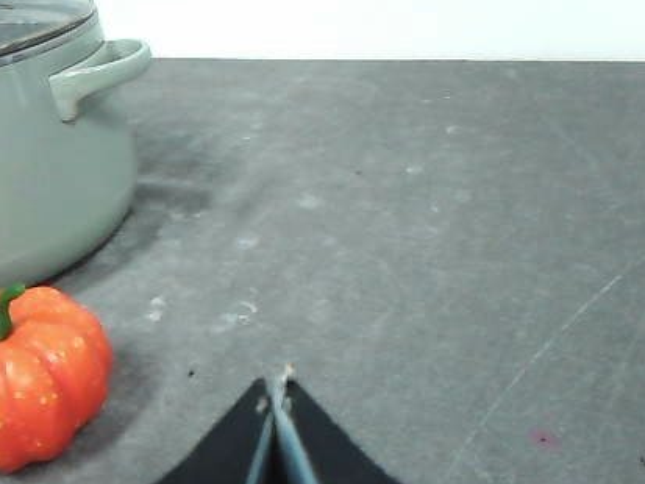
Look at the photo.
more distant of the surface at x=121, y=428 / the pumpkin @ x=5, y=375:
surface at x=121, y=428
depth gap the surface at x=581, y=91 vs the surface at x=559, y=225 (cm):
20.3
the surface at x=175, y=110 z distance from camera (cm):
66.7
camera-to-surface at x=203, y=46 distance (cm):
82.5
real distance the pumpkin @ x=5, y=375 to the surface at x=175, y=110 (cm):
44.1
depth at the surface at x=436, y=386 (cm):
31.9
